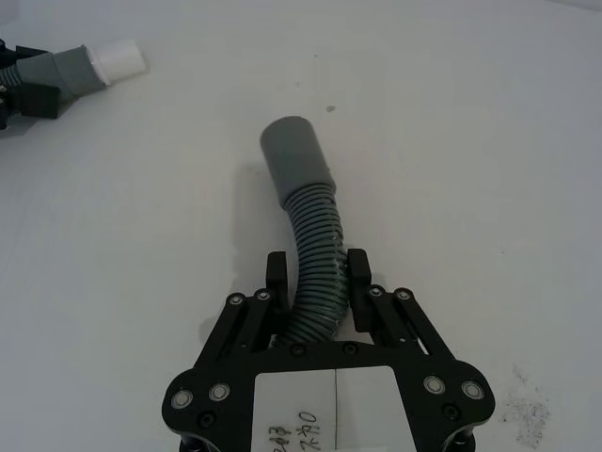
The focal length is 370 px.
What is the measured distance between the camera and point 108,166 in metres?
0.190

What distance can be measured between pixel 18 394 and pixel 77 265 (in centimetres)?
5.5

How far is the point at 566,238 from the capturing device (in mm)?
169

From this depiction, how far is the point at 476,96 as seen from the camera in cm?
20.4

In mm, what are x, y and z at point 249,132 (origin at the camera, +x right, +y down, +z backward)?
(-28, -50, -197)

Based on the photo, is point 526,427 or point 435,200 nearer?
point 526,427

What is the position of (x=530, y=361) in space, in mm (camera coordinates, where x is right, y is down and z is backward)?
(92, 55, -148)

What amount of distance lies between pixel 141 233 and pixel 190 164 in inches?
1.67

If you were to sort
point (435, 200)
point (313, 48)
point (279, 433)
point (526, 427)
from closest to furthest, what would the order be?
point (279, 433), point (526, 427), point (435, 200), point (313, 48)

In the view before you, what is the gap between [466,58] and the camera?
0.707 ft

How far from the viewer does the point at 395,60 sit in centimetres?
21.6

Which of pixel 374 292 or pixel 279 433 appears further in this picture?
pixel 374 292

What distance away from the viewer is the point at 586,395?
5.62 inches

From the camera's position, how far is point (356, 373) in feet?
0.354

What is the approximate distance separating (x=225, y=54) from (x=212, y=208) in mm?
104

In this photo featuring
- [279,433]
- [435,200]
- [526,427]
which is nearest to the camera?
[279,433]

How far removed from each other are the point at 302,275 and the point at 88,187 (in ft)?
0.386

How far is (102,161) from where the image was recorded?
0.191m

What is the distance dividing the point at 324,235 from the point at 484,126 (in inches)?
4.32

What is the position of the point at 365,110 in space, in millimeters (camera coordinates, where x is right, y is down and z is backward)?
(34, -63, -201)

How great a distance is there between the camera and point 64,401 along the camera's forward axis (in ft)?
0.478

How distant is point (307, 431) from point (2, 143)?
21.6cm

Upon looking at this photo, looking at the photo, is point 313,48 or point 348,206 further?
point 313,48
